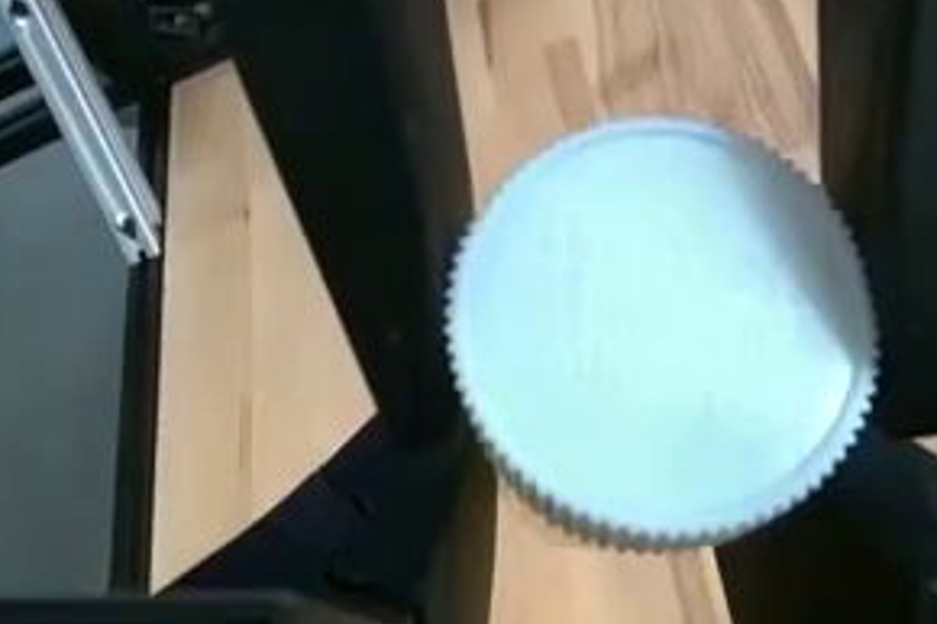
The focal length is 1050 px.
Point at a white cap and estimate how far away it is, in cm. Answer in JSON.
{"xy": [660, 299], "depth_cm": 6.6}
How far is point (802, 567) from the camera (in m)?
0.074
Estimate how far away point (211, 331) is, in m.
0.477
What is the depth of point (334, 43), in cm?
7.3
